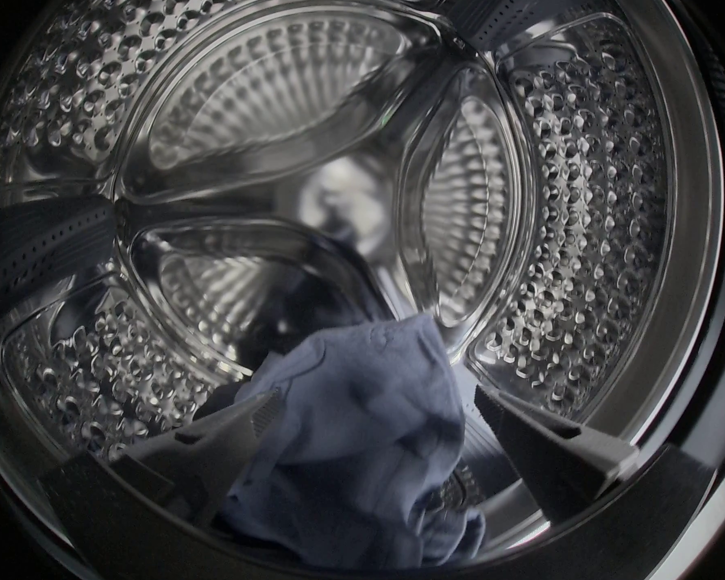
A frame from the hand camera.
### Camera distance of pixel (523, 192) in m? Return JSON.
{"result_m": 0.219}

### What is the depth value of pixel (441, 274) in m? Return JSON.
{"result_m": 0.242}

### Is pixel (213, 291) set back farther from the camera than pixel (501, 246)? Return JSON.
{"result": false}

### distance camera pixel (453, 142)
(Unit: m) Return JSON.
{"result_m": 0.189}

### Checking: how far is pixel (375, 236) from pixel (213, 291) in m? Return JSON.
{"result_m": 0.178}

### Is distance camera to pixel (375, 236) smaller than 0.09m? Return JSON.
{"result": false}

